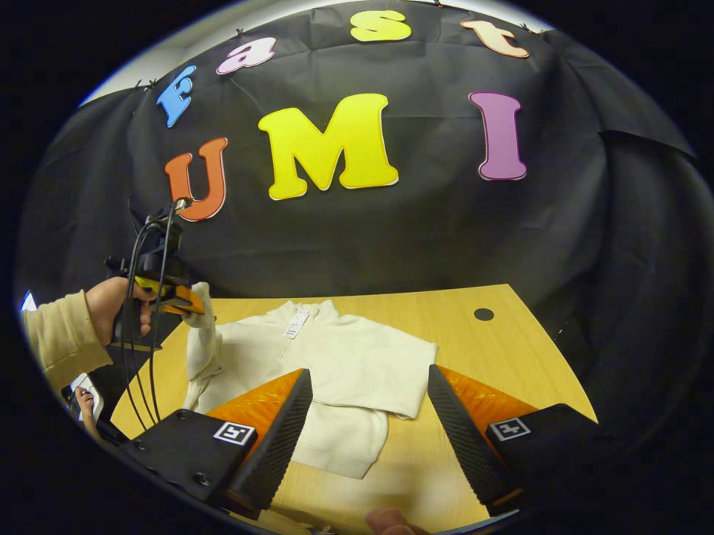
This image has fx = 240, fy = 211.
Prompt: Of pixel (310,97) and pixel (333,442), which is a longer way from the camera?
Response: Pixel (310,97).

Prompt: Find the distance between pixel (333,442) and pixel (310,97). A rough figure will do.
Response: Approx. 36 in.

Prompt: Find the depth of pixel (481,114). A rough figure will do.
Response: Approx. 18 in.

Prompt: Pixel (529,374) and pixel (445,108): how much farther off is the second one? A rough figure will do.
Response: Approx. 5 in.

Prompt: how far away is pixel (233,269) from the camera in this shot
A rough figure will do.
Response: Approx. 32 in.

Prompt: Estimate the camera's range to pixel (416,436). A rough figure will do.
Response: Approx. 12 in.

